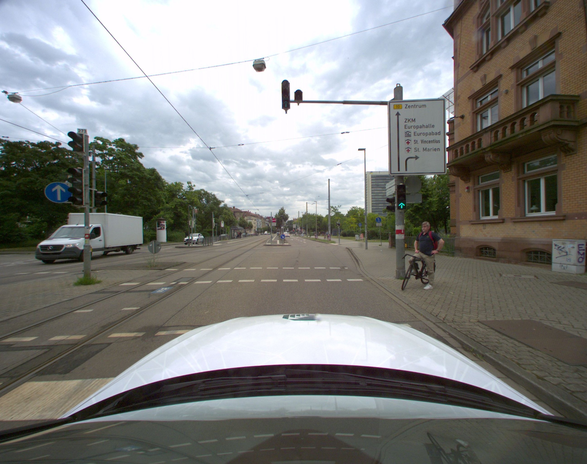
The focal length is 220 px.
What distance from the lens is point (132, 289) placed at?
6.10m

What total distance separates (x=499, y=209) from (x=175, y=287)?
12942mm

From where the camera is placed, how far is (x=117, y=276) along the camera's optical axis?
25.7 ft

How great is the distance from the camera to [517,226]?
8.81m

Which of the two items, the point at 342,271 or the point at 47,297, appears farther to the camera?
the point at 342,271

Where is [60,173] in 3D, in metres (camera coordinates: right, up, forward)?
(-24.43, 5.81, 22.63)

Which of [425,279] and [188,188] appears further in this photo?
[188,188]

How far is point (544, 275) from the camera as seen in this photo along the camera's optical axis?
21.7 ft

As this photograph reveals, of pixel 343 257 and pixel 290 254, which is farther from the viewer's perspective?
pixel 290 254

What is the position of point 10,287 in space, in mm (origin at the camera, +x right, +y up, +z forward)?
(-8177, -1601, 6256)

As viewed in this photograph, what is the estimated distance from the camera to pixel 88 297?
5360 mm

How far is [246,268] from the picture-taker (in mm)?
9536

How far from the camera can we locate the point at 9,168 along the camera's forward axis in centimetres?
2171

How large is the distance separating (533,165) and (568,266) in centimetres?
539

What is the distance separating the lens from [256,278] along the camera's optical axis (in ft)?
24.1

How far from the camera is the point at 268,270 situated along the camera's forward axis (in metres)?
8.84

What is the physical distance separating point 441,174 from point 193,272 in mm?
9574

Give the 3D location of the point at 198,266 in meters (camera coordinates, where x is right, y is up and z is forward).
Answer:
(-4.74, -1.67, 10.55)

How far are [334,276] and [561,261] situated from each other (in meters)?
7.24

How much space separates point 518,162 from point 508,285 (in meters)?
6.07

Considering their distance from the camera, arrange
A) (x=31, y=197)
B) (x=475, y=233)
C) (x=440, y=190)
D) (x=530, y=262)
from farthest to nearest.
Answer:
(x=440, y=190)
(x=31, y=197)
(x=475, y=233)
(x=530, y=262)

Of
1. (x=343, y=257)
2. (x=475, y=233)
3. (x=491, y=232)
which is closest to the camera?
(x=491, y=232)

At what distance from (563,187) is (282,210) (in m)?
39.7
